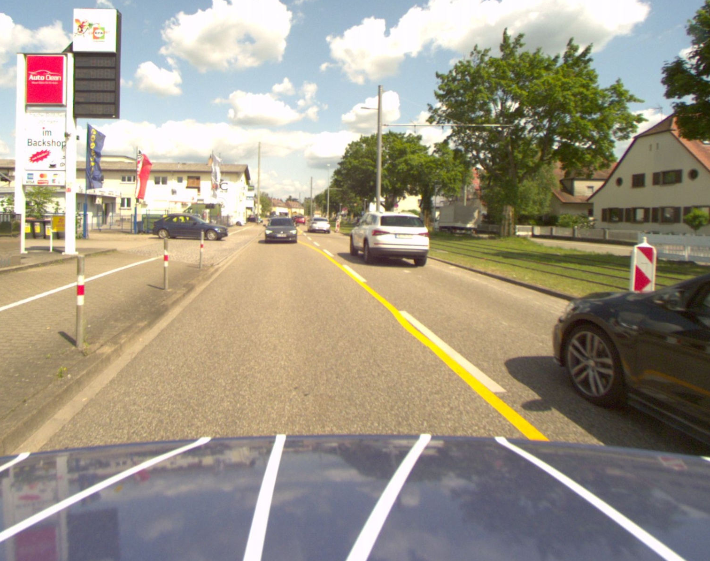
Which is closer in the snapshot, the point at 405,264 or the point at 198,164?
the point at 405,264

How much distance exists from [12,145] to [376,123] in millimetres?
21143

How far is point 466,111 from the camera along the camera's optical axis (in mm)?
29453

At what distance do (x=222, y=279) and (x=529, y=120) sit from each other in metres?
30.7

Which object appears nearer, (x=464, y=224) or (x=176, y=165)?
(x=464, y=224)

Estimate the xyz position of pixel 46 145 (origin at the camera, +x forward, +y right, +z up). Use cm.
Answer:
(1093, -918, 393)

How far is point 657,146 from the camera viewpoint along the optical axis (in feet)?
121

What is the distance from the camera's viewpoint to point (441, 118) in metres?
33.8

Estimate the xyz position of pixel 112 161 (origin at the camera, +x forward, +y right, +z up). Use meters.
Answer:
(55.26, -35.21, 16.90)

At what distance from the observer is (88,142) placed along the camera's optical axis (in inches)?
755

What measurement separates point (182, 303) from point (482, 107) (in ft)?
99.6

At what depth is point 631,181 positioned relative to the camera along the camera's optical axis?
3978cm

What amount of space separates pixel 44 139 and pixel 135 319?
8986mm

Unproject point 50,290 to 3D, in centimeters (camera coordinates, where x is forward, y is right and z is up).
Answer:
(725, -570, -24)

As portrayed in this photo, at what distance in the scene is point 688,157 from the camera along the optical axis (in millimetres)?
34690

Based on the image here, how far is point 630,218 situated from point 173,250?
126ft

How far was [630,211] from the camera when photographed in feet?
131

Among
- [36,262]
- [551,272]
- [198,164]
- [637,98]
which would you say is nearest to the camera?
[36,262]

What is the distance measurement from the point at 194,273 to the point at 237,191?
156 ft

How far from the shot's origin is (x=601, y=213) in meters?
43.4

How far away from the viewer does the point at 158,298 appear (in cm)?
736

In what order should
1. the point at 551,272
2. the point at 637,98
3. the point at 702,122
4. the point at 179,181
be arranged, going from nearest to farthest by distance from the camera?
the point at 551,272 < the point at 702,122 < the point at 637,98 < the point at 179,181

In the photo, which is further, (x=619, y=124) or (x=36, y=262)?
(x=619, y=124)
